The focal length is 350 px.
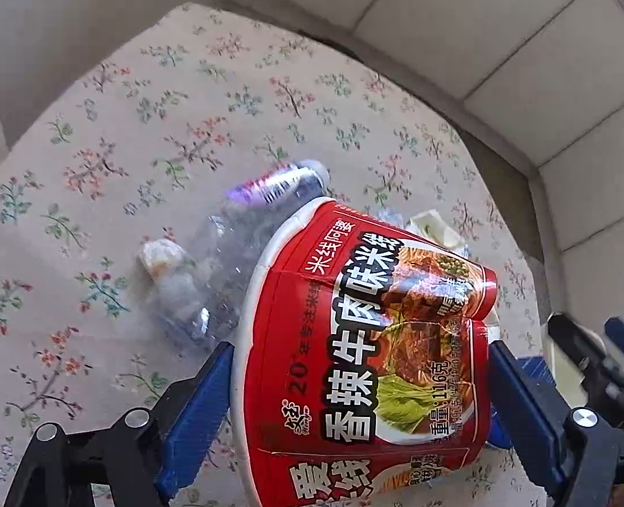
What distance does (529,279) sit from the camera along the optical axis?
427 mm

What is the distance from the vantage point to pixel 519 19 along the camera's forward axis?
0.67m

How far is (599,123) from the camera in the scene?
32.28 inches

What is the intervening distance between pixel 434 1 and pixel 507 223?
687 mm

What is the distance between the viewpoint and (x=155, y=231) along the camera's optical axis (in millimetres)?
246

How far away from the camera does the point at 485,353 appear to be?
0.345ft

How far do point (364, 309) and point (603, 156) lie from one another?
1153 mm

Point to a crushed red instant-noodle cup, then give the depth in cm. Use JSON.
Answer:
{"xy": [363, 366], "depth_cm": 9.9}

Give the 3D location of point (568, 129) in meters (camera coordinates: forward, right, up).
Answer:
(0.893, 0.834, 0.421)

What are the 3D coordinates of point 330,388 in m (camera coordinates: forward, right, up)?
(0.096, 0.005, -0.038)

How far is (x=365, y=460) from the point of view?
93 millimetres

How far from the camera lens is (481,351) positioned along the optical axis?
105mm

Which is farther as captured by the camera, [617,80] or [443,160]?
[617,80]

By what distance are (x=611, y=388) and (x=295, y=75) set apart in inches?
15.99

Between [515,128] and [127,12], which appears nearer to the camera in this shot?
[127,12]

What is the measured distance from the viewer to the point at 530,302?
40.4 cm

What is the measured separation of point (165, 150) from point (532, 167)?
1.24 meters

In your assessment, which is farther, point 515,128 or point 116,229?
point 515,128

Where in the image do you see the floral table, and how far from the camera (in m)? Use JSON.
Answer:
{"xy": [75, 223], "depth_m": 0.218}
